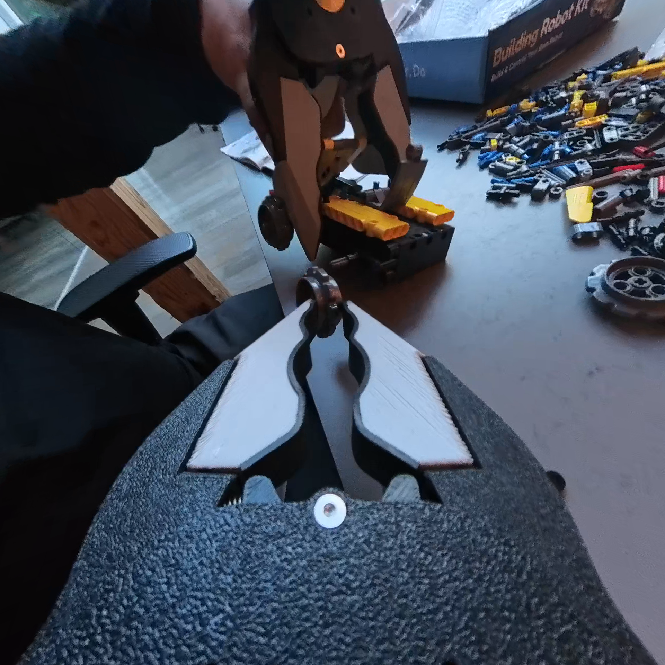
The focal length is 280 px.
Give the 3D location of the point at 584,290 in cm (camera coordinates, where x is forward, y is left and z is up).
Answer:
(16.0, -14.5, 2.4)

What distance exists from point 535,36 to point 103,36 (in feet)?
1.289

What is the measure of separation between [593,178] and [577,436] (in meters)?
0.194

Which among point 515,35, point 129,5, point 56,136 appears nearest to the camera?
point 129,5

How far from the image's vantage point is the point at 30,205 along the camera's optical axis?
0.281 metres

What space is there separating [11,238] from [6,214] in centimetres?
486.8

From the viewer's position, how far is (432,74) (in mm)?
328

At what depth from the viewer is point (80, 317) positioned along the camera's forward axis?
0.398m

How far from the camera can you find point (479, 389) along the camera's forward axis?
0.148m

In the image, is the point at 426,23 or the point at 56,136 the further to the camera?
the point at 426,23

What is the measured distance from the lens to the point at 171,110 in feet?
0.782

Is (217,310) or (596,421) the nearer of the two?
(596,421)

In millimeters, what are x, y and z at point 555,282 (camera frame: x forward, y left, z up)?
(168, -135, 30)

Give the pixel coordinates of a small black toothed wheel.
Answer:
[318, 306]

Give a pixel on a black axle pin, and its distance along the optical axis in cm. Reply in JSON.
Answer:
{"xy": [342, 259], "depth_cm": 19.6}

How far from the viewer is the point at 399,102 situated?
198mm

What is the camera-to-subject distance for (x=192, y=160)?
3.123 metres

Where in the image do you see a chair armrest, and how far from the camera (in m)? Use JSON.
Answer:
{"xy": [144, 259], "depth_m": 0.419}

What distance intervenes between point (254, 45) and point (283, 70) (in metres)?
0.017

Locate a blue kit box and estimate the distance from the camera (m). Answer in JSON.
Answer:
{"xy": [504, 54], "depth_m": 0.278}

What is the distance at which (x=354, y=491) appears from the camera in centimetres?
13.9
